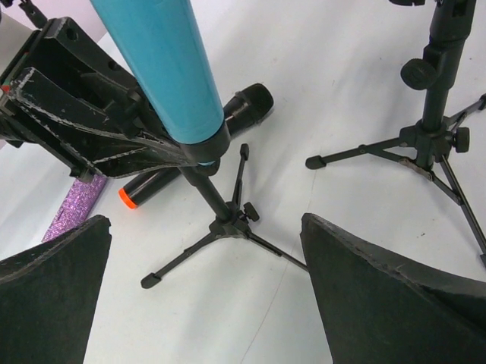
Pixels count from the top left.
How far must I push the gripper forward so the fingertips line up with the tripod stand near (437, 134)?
Something like 4.8in.
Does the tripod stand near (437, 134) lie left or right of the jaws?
For the tripod stand near (437, 134), it's right.
